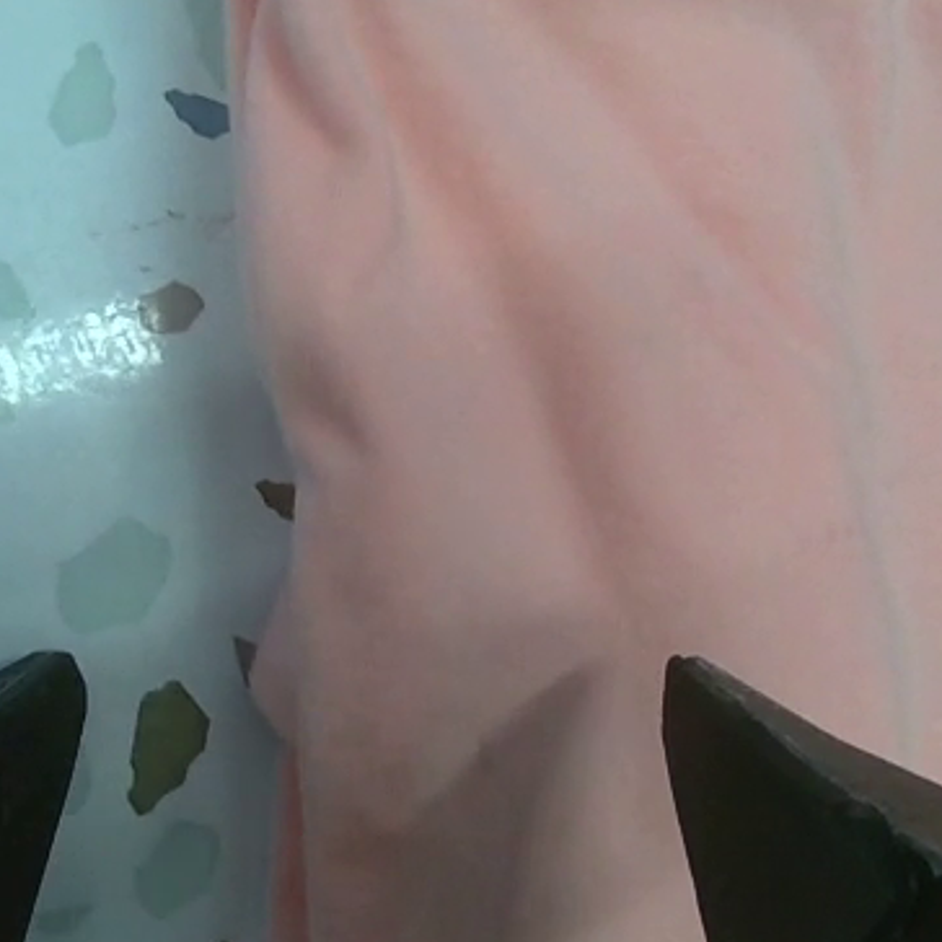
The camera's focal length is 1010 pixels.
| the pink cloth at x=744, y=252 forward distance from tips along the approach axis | 2.8 in |
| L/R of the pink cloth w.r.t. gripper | right |
